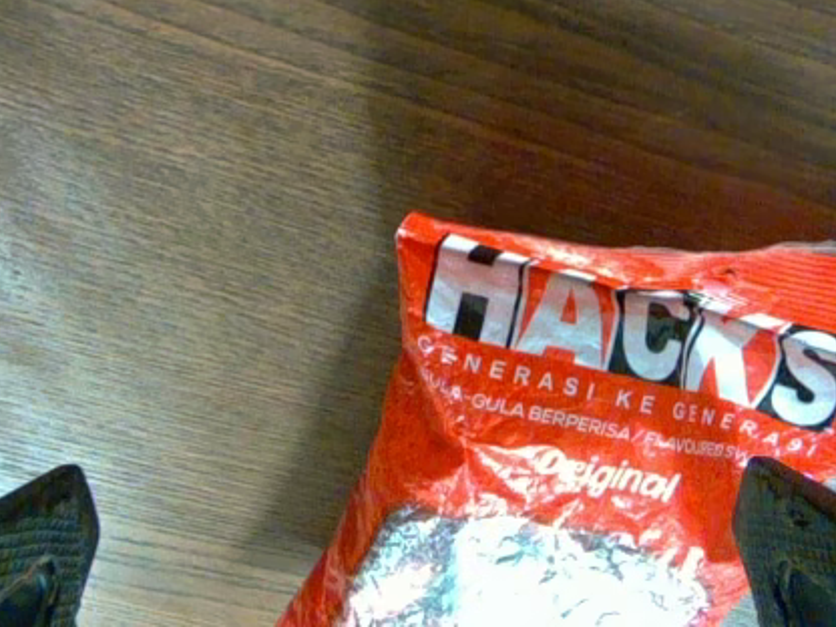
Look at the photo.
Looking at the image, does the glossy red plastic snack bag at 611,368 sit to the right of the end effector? yes
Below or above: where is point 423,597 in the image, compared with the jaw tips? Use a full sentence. Point 423,597 appears below the jaw tips in the image.
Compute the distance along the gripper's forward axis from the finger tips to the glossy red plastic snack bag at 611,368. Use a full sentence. For the fingertips to be even with the glossy red plastic snack bag at 611,368, the arm must advance 3.0cm.
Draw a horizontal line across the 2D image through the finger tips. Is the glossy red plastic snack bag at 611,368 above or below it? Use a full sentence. The glossy red plastic snack bag at 611,368 appears above the finger tips in the 2D image.
